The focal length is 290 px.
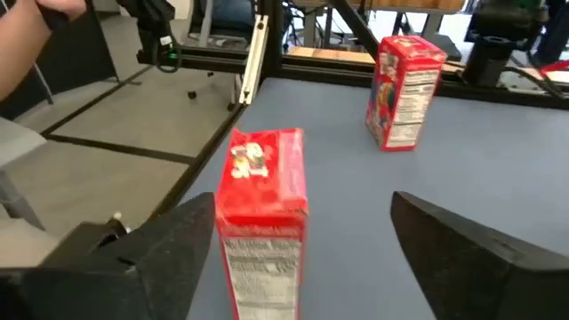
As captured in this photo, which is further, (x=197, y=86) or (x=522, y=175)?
(x=197, y=86)

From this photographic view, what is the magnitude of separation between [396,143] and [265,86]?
0.835 feet

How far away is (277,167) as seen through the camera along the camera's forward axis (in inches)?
5.76

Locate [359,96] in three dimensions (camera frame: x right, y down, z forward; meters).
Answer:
(0.128, -0.103, 0.482)

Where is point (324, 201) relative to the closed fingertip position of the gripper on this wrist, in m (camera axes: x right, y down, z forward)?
(0.032, 0.026, 0.184)

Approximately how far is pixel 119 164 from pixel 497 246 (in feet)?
6.270

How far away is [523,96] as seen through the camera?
44.7cm

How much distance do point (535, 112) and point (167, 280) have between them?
22.24 inches

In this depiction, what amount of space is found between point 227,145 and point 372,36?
0.294 metres

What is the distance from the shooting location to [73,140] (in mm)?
1859

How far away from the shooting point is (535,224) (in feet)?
0.890

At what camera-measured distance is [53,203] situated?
1.436 m

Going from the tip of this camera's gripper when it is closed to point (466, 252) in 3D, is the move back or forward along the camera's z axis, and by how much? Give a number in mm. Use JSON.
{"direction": "back", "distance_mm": 37}

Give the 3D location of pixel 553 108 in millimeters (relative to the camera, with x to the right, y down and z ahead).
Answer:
(424, -77, 447)

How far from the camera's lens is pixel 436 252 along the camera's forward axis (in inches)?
3.27

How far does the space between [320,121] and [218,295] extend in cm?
27.4

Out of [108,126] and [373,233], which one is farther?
[108,126]

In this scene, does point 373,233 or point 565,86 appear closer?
point 373,233

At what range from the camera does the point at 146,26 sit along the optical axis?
549 mm

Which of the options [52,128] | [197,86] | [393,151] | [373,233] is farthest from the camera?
[197,86]

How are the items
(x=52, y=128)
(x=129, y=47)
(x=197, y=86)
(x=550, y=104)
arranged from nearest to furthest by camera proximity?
(x=550, y=104)
(x=52, y=128)
(x=197, y=86)
(x=129, y=47)

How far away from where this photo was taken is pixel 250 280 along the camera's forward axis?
0.152m

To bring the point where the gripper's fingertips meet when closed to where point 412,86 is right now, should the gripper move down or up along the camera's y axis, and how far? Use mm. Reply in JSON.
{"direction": "up", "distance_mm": 94}

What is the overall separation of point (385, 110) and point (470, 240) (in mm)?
295

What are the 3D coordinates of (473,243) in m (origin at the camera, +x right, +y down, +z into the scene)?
(0.046, 0.021, 0.070)

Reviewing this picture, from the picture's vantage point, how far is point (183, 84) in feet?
8.400

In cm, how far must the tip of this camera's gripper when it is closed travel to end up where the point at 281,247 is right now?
3.6
